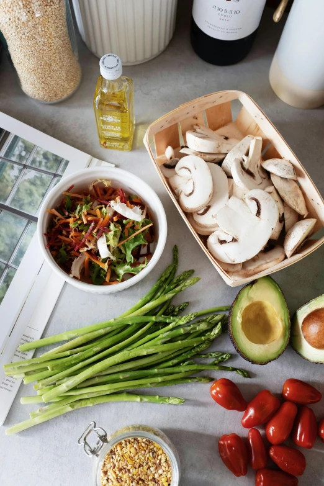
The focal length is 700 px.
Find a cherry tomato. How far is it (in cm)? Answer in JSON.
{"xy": [305, 428], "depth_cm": 77.6}
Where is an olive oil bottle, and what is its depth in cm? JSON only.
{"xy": [114, 105], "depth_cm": 81.5}
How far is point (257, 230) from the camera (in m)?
0.763
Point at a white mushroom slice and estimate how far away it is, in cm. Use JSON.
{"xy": [243, 227], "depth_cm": 76.3}
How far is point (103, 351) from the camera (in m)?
0.801
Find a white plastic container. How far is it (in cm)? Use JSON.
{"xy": [117, 182], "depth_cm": 81.2}
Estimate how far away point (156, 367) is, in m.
0.798
